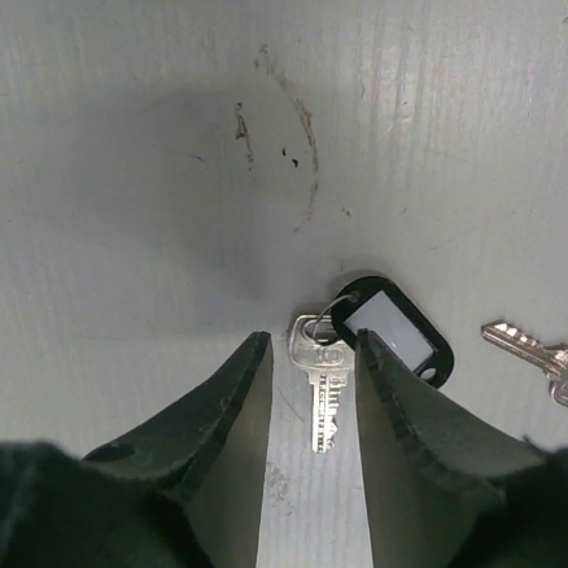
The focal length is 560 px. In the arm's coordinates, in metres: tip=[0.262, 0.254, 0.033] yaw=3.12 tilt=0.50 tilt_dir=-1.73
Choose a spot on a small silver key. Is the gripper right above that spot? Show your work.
Small silver key: pixel (326, 361)
Where the gripper would land: (309, 316)
Error right in the image ≈ 0.005 m
Error up in the image ≈ -0.016 m
Image right, in the arm's axes = (cos(yaw), sin(yaw)) = (cos(3.12), sin(3.12)) = (-1.000, 0.022)
Image up, in the arm's axes = (-sin(yaw), cos(yaw)) = (-0.022, -1.000)
Move = error right × image right + error up × image up = 0.005 × (-1.000, 0.022) + (-0.016) × (-0.022, -1.000) = (-0.005, 0.016) m
Target = tip + move = (0.262, 0.254) + (-0.005, 0.016) = (0.257, 0.270) m
Distance to move = √((-0.005)² + 0.016²) = 0.017 m
Lined up (within 0.02 m)? 0.017 < 0.02, so yes
